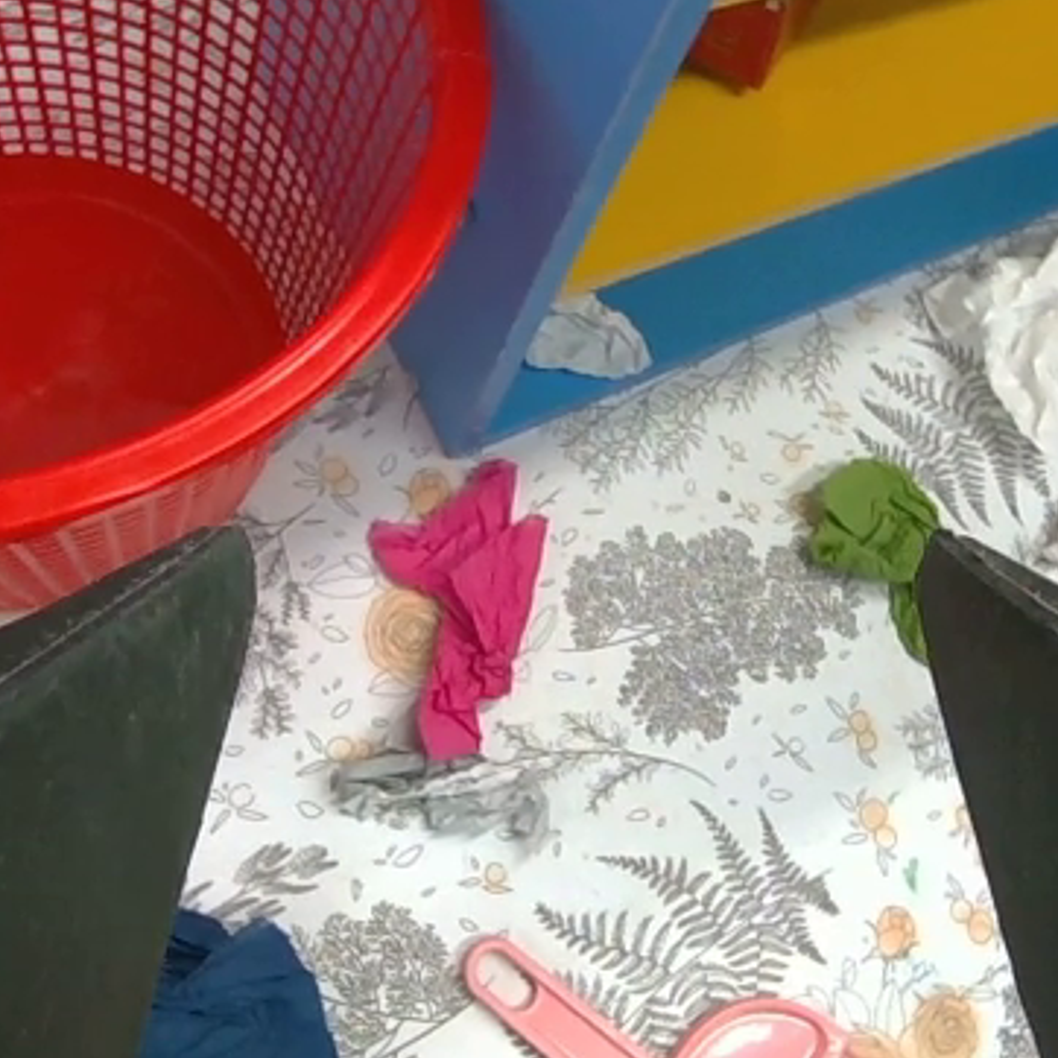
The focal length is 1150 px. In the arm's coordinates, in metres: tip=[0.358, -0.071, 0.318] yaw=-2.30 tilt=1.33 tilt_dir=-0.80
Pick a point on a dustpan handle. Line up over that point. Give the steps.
Dustpan handle: pixel (556, 1024)
Where the gripper would land: (354, 813)
Error right in the picture ≈ 0.076 m
Error up in the picture ≈ -0.066 m
Picture right, in the arm's axes = (cos(yaw), sin(yaw)) = (cos(-2.30), sin(-2.30)) = (-0.666, -0.746)
Picture up, in the arm's axes = (-sin(yaw), cos(yaw)) = (0.746, -0.666)
Move = error right * picture right + error up * picture up = 0.076 * (-0.666, -0.746) + (-0.066) * (0.746, -0.666) = (-0.100, -0.013) m
Target = tip + move = (0.358, -0.071) + (-0.100, -0.013) = (0.258, -0.084) m
Length of the move = sqrt((-0.100)^2 + (-0.013)^2) = 0.101 m
Lined up before moving (within 0.02 m)? 0.101 >= 0.02, so no
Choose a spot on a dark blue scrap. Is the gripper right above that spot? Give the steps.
Dark blue scrap: pixel (241, 1039)
Where the gripper would land: (354, 813)
Error right in the picture ≈ -0.029 m
Error up in the picture ≈ -0.069 m
Picture right, in the arm's axes = (cos(yaw), sin(yaw)) = (cos(-2.30), sin(-2.30)) = (-0.666, -0.746)
Picture up, in the arm's axes = (-sin(yaw), cos(yaw)) = (0.746, -0.666)
Move = error right * picture right + error up * picture up = -0.029 * (-0.666, -0.746) + (-0.069) * (0.746, -0.666) = (-0.032, 0.068) m
Target = tip + move = (0.358, -0.071) + (-0.032, 0.068) = (0.326, -0.003) m
Length of the move = sqrt((-0.032)^2 + 0.068^2) = 0.075 m
Lined up (within 0.02 m)? 0.075 >= 0.02, so no
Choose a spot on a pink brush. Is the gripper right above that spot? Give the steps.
Pink brush: pixel (767, 1053)
Where the gripper would land: (354, 813)
Error right in the picture ≈ 0.155 m
Error up in the picture ≈ -0.076 m
Picture right, in the arm's axes = (cos(yaw), sin(yaw)) = (cos(-2.30), sin(-2.30)) = (-0.666, -0.746)
Picture up, in the arm's axes = (-sin(yaw), cos(yaw)) = (0.746, -0.666)
Move = error right * picture right + error up * picture up = 0.155 * (-0.666, -0.746) + (-0.076) * (0.746, -0.666) = (-0.160, -0.065) m
Target = tip + move = (0.358, -0.071) + (-0.160, -0.065) = (0.198, -0.136) m
Length of the move = sqrt((-0.160)^2 + (-0.065)^2) = 0.173 m
Lined up (within 0.02 m)? 0.173 >= 0.02, so no
